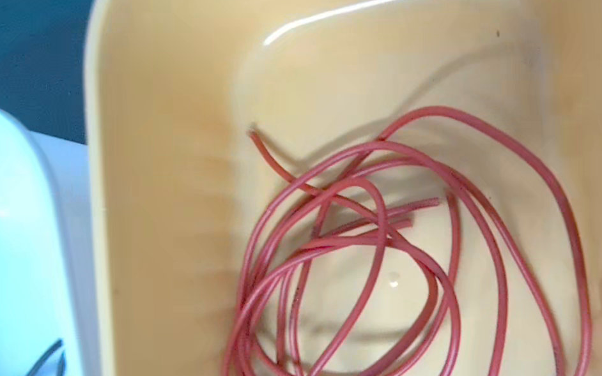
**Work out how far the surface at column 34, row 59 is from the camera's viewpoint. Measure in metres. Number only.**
0.286

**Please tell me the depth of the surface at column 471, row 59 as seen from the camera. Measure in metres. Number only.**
0.162

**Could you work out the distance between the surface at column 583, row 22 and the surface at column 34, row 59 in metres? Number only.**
0.284

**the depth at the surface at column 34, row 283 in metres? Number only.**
0.272

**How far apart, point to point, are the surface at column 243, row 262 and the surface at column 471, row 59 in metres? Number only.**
0.125

